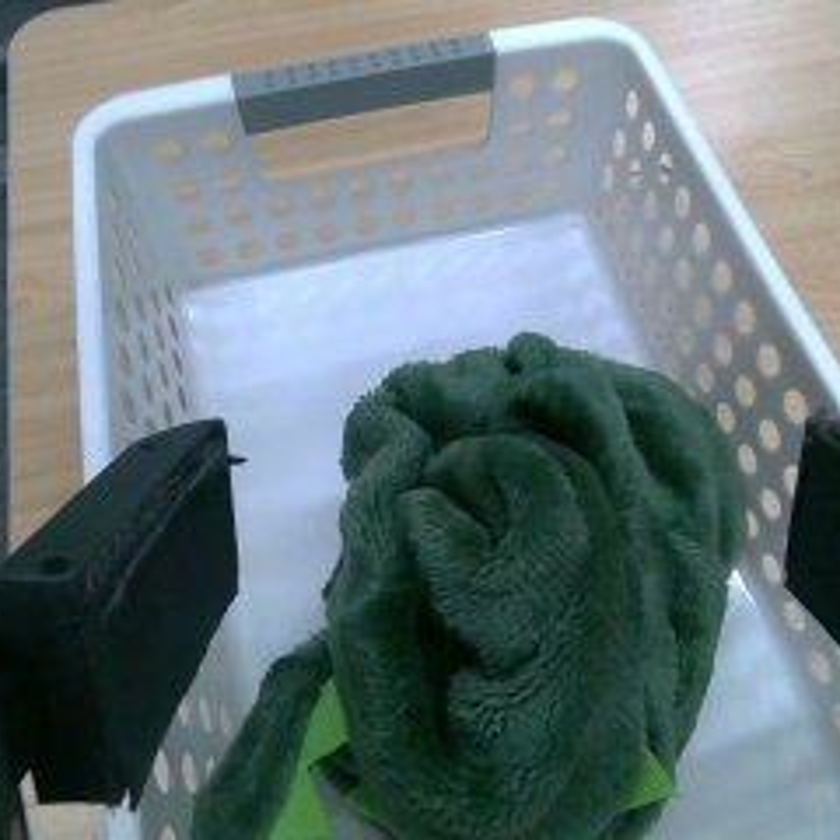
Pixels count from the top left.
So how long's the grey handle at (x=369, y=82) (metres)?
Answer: 0.078 m
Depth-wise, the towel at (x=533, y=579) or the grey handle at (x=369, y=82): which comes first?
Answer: The towel
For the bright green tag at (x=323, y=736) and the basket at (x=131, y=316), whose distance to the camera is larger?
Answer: The basket
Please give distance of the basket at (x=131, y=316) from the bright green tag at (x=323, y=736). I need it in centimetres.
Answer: 12.2 cm
